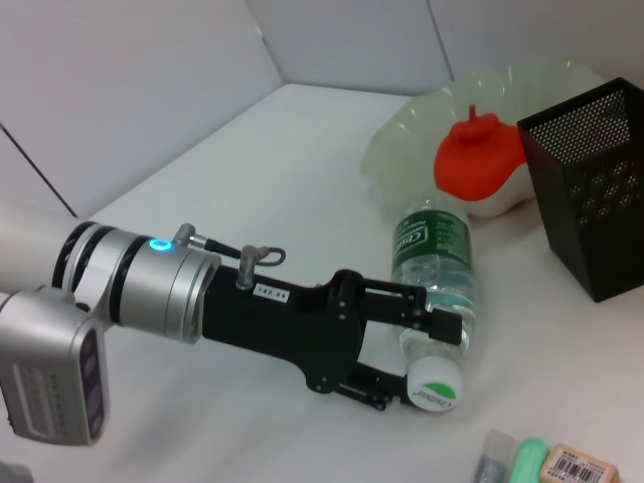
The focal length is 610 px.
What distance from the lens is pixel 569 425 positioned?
345 millimetres

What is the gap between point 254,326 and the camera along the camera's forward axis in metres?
0.35

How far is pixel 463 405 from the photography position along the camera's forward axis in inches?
15.13

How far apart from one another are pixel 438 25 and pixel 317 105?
0.27m

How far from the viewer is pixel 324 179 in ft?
2.32

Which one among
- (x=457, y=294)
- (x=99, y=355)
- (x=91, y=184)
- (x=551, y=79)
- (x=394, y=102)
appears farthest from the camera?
(x=91, y=184)

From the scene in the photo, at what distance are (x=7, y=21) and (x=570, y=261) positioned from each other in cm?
76.4

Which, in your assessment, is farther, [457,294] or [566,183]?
[457,294]

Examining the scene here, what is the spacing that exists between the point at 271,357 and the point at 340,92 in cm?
51.9

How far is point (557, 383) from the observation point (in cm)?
36.9

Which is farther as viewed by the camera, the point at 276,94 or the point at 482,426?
the point at 276,94

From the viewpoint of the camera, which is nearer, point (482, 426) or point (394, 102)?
point (482, 426)

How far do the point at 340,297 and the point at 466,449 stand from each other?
0.12 m

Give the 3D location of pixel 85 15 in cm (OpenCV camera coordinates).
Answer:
(-33.7, -31.5, 85.2)

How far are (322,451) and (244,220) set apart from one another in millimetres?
360

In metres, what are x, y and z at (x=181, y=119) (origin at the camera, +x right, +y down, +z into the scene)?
(-0.233, -0.196, 0.971)

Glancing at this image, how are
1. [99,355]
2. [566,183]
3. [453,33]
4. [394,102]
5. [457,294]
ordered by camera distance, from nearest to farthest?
[99,355] < [566,183] < [457,294] < [453,33] < [394,102]

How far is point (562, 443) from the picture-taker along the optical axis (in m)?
0.34

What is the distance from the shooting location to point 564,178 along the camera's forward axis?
0.35m

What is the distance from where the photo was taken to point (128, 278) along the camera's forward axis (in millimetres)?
342

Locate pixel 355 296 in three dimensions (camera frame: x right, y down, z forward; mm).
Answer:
(15, 30, 339)

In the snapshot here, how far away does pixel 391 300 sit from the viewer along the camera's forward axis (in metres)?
0.34

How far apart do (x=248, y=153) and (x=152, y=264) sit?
54.1 cm
